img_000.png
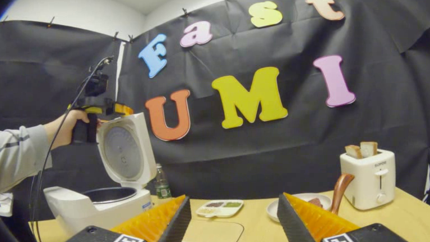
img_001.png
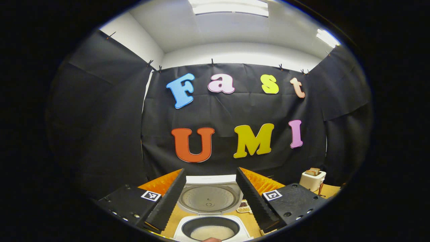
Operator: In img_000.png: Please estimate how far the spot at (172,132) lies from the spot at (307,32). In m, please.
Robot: I'd say 1.007 meters.
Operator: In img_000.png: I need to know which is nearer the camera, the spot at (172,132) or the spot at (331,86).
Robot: Looks like the spot at (331,86).
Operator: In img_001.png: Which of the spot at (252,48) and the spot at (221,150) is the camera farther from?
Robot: The spot at (252,48) is further away.
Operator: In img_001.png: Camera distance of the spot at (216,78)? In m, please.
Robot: The camera is 0.795 meters from the spot at (216,78).
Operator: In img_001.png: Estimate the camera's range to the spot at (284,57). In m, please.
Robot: Close to 0.986 meters.
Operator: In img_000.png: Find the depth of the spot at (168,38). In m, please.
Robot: 1.186 meters from the camera.
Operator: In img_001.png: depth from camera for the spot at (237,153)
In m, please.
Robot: 0.707 meters.
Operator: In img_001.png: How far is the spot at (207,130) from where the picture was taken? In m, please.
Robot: Roughly 0.721 meters from the viewpoint.
